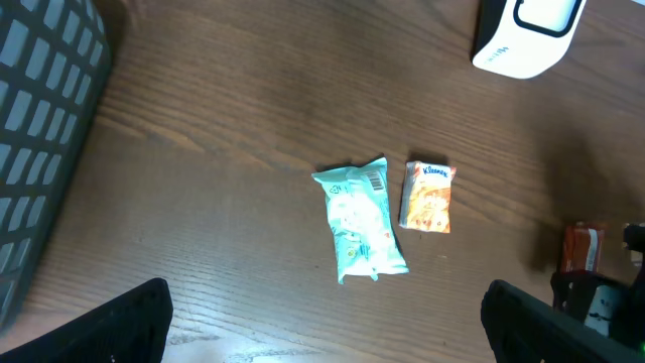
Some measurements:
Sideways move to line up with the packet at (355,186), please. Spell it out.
right: three centimetres

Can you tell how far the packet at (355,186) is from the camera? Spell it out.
thirty-three centimetres

